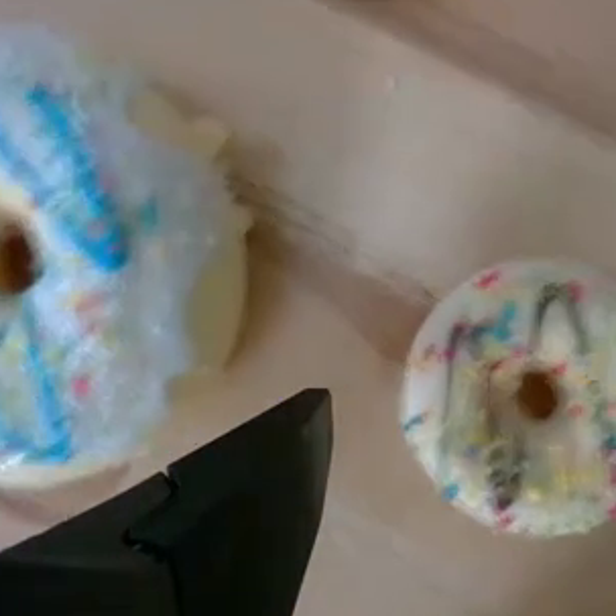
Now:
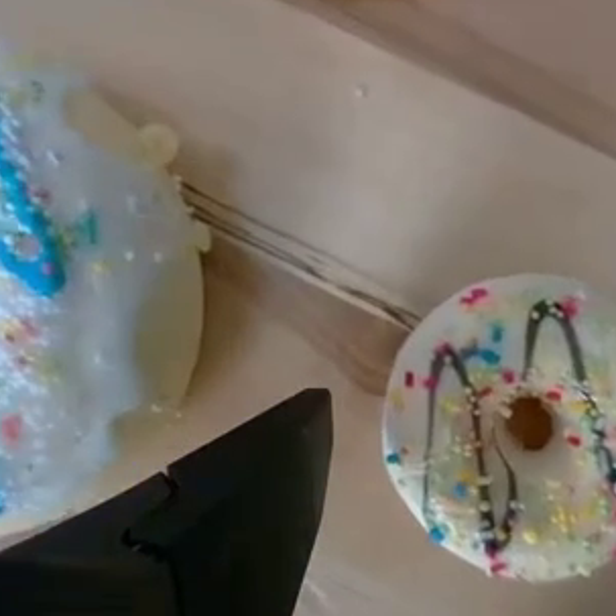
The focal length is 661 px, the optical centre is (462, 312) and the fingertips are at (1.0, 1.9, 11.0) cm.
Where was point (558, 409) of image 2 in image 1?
[562, 382]
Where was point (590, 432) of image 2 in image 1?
[590, 404]
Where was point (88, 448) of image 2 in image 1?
[146, 405]
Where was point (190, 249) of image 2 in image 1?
[234, 231]
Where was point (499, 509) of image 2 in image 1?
[506, 470]
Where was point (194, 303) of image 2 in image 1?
[237, 279]
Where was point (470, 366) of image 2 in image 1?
[484, 342]
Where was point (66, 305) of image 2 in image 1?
[128, 281]
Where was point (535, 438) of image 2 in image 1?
[541, 407]
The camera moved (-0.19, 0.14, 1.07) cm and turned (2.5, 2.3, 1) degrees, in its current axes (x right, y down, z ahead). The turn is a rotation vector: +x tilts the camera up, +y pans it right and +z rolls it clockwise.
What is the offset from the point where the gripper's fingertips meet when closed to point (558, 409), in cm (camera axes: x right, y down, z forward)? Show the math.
Same point in image 1: (562, 382)
Lens distortion: small
With the camera's turn undone = (562, 382) rotated by (-2.5, -2.3, -1) degrees = (537, 409)
Disparity in x = 537 - 558 = -21 px
Pixels from centre = 537 - 462 = 75 px
Depth = (focal length * move right - pixels from centre * move ahead) / disparity = (661 * (-0.19) - 75 * 1.07) / (-21) = (-125.59 - 80.25) / (-21) = -205.84 / (-21) = 9.8 cm
Right of the camera = (x - centre x) * depth / focal length = (558 - 462) * 9.8 / 661 = 1.4 cm
Down from the camera = (y - centre y) * depth / focal length = (409 - 312) * 9.8 / 661 = 1.4 cm
Offset = (right, down, depth) - fingertips = (1.4, 1.4, 9.8) - (1.0, 1.9, 11.0) = (0.4, -0.5, -1.2) cm
Would closing now pinch that exact spot? yes
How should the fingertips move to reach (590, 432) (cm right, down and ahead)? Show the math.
Same point in image 1: (590, 404)
Lens distortion: small
With the camera's turn undone = (590, 404) rotated by (-2.5, -2.3, -1) degrees = (565, 431)
Disparity in x = 565 - 590 = -25 px
Pixels from centre = 565 - 462 = 103 px
Depth = (focal length * move right - pixels from centre * move ahead) / disparity = (661 * (-0.19) - 103 * 1.07) / (-25) = (-125.59 - 110.21) / (-25) = -235.8 / (-25) = 9.4 cm
Right of the camera = (x - centre x) * depth / focal length = (590 - 462) * 9.4 / 661 = 1.8 cm
Down from the camera = (y - centre y) * depth / focal length = (432 - 312) * 9.4 / 661 = 1.7 cm
Offset = (right, down, depth) - fingertips = (1.8, 1.7, 9.4) - (1.0, 1.9, 11.0) = (0.8, -0.2, -1.6) cm
Would closing now pinch that exact spot? yes
